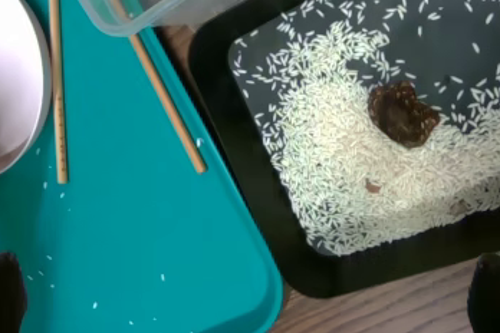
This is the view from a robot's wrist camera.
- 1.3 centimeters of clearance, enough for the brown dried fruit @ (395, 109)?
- no
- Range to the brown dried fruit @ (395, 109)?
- The camera is 29.0 centimeters from the brown dried fruit @ (395, 109).
